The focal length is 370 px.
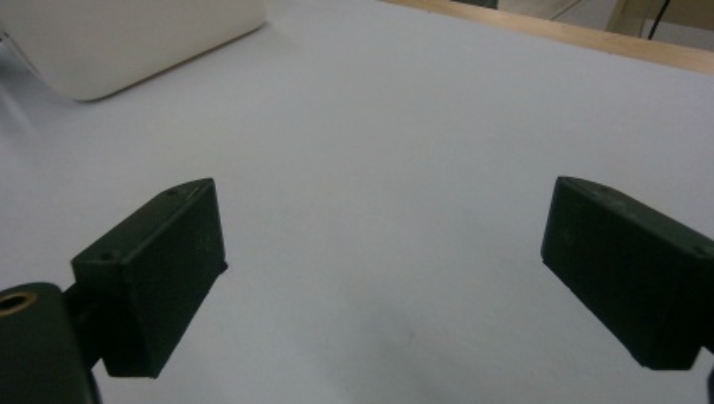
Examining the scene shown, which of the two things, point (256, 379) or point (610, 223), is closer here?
point (610, 223)

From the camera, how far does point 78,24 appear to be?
301 millimetres

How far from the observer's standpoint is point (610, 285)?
78 mm

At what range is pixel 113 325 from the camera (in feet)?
0.209

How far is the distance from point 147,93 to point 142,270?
1.147 ft

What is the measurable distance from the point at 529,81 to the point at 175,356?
1.058 feet

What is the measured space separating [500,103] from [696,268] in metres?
0.251

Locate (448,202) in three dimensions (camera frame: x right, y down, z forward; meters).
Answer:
(0.056, 0.001, 0.222)

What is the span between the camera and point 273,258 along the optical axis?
0.203 metres

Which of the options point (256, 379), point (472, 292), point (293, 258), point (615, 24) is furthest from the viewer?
point (615, 24)

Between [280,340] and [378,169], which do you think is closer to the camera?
[280,340]

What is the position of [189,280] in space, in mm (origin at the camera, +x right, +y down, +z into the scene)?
(-36, 17, 79)

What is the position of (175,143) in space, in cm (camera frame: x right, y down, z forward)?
(-14.2, -4.6, 28.8)

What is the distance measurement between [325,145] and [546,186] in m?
0.150

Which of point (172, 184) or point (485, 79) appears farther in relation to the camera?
point (485, 79)

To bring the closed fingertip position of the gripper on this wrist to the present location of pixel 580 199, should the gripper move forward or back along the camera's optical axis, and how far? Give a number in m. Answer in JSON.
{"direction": "back", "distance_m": 0.028}

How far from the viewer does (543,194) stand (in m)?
0.220

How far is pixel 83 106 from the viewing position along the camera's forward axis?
0.342 m

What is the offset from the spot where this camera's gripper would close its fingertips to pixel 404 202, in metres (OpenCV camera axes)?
(0.021, -0.006, 0.112)

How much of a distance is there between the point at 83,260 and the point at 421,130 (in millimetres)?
242

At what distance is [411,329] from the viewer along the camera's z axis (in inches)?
6.66

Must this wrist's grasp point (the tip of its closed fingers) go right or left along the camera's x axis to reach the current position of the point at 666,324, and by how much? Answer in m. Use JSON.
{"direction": "right", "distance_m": 0.049}

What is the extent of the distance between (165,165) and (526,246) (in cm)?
24.9

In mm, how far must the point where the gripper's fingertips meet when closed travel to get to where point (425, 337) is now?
80

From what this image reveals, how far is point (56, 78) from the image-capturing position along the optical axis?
0.319m

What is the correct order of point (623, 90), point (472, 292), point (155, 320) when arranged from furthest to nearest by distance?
point (623, 90)
point (472, 292)
point (155, 320)

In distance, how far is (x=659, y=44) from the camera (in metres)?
0.378
